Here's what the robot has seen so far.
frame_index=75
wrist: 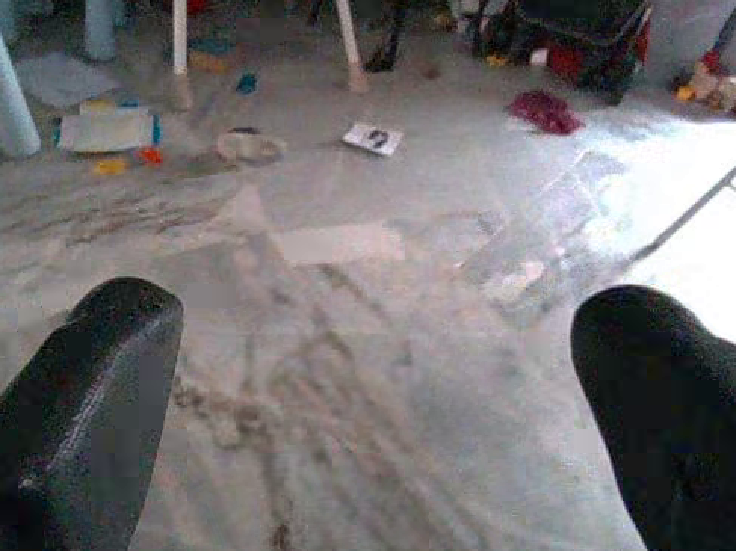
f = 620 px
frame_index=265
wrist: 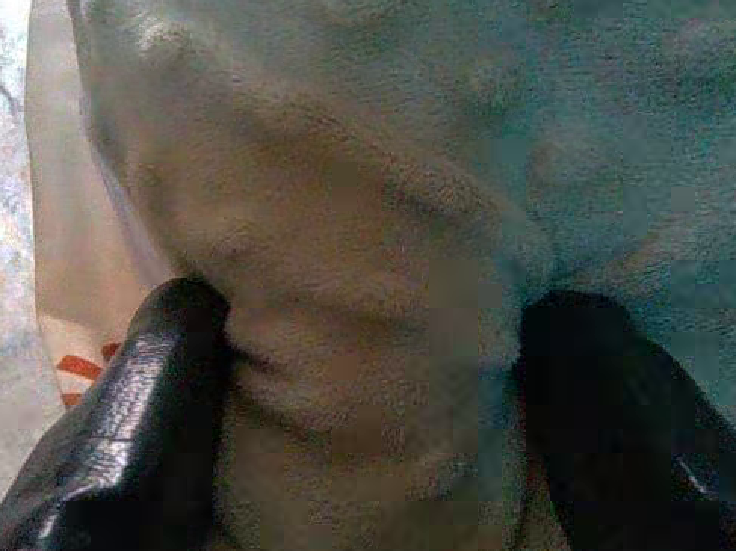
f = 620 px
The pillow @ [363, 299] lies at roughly 7.2 cm from the camera.
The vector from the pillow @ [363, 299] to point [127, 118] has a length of 4.4 cm.
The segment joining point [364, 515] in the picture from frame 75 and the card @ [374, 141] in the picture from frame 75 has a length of 100.1 cm.
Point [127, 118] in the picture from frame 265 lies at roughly 8.5 cm from the camera.
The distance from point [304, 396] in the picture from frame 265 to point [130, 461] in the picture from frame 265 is 2.1 cm.
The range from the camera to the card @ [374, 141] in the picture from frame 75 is 159.9 cm.
